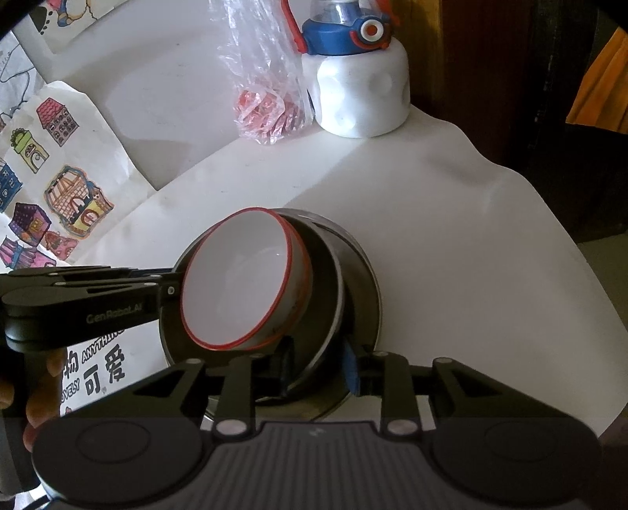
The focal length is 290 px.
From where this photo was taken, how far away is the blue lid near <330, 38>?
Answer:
19.9 centimetres
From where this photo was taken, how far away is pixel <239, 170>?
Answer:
32.2 centimetres
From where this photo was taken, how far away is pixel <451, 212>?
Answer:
23.3 centimetres
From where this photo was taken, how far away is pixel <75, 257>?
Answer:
33.1 centimetres
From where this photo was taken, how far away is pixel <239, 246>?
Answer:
16.5 centimetres
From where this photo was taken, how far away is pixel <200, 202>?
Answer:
31.2 centimetres
